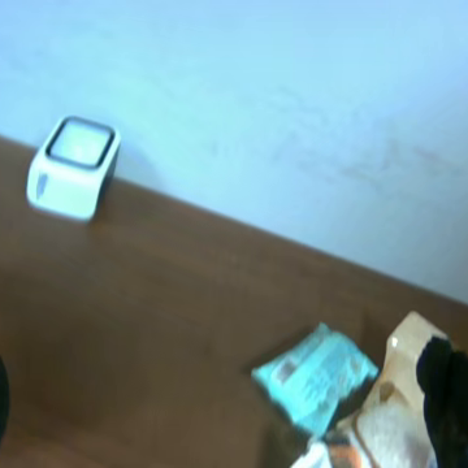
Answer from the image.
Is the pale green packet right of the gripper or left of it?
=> right
